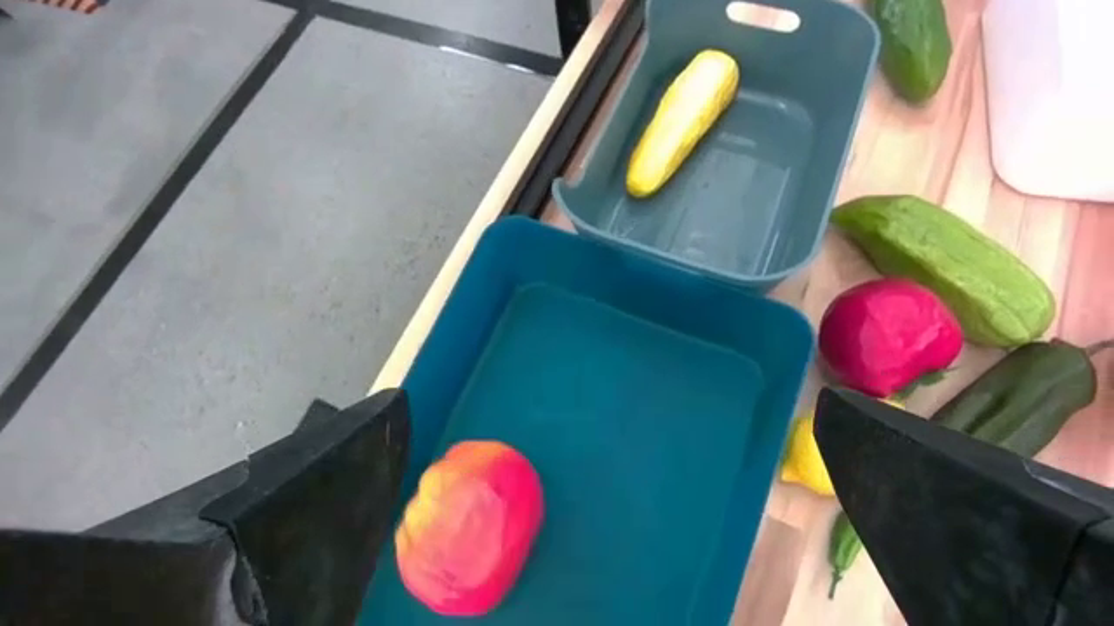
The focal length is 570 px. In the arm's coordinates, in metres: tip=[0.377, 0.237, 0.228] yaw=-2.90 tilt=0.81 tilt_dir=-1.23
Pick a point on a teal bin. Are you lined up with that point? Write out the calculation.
Teal bin: at (733, 223)
Going straight down, the gripper lands at: (628, 533)
Gap right in the picture ≈ 0.080 m
Gap up in the picture ≈ 0.192 m
Picture right, in the arm's axes = (cos(yaw), sin(yaw)) = (cos(-2.90), sin(-2.90)) = (-0.971, -0.239)
Picture up, in the arm's axes = (-sin(yaw), cos(yaw)) = (0.239, -0.971)
Move = gap right × picture right + gap up × picture up = 0.080 × (-0.971, -0.239) + 0.192 × (0.239, -0.971) = (-0.032, -0.206) m
New position = tip + move = (0.377, 0.237) + (-0.032, -0.206) = (0.345, 0.031) m
Length of the move = √((-0.032)² + (-0.206)²) = 0.208 m
Lined up (within 0.02 m)? 0.208 ≥ 0.02, so no
